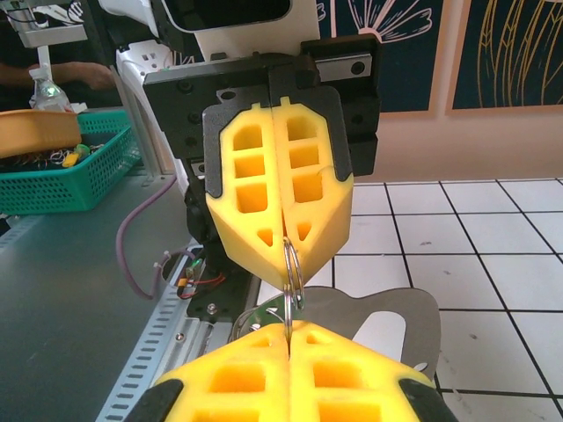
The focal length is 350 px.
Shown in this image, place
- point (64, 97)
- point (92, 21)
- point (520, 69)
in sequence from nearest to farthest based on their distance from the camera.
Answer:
point (92, 21), point (520, 69), point (64, 97)

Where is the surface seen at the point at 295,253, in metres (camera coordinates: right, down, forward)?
(0.004, 0.012, 0.108)

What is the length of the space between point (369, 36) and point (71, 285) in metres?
0.531

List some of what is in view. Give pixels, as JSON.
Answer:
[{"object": "flat silvery plate", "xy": [369, 317]}]

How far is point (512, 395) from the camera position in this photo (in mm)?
323

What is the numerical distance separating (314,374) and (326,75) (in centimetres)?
12.9

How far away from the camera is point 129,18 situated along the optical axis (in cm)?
40.2

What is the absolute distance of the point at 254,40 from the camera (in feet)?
0.484

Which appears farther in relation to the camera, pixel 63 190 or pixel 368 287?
pixel 63 190

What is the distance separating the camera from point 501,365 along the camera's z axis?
1.140ft

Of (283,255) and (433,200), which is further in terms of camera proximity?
(433,200)

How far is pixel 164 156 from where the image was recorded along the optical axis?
2.510 ft

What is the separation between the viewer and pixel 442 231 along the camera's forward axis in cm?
52.9

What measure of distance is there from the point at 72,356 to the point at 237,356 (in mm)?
431

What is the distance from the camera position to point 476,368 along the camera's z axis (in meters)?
0.347

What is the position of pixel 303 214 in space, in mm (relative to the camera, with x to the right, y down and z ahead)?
(7, 0, 113)

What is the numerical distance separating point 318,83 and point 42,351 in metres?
0.468

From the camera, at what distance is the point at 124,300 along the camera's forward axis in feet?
1.554
